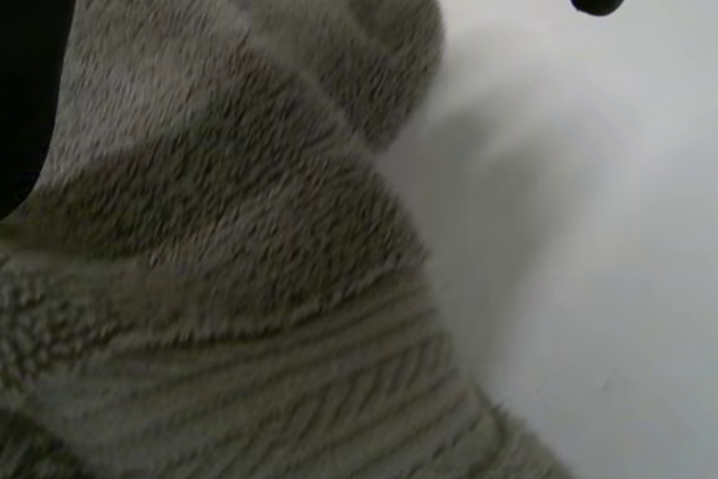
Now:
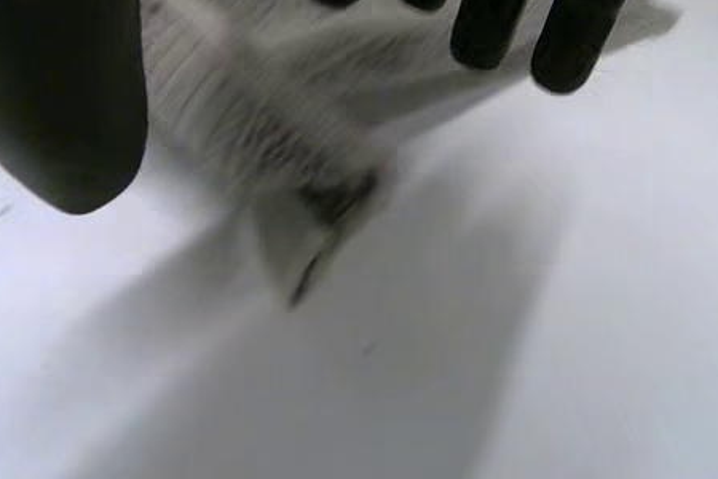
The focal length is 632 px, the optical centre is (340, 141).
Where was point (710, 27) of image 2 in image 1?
out of view
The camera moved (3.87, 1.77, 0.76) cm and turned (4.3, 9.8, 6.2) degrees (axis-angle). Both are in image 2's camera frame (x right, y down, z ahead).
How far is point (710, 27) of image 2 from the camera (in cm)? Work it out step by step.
In image 1: out of view, so can't triangulate
Depth ≈ 46.1 cm
